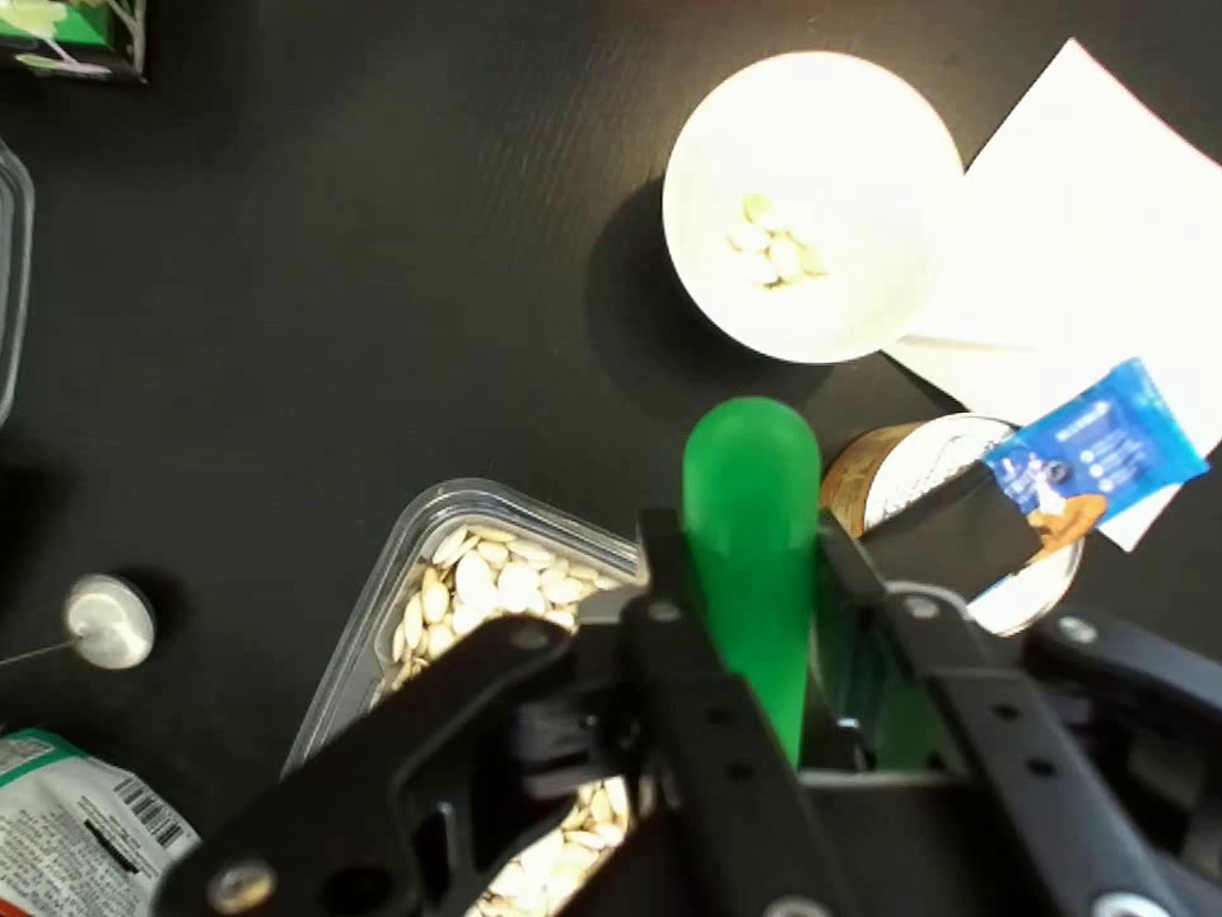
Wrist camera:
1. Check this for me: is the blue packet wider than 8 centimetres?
no
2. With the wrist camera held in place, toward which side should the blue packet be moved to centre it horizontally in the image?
left
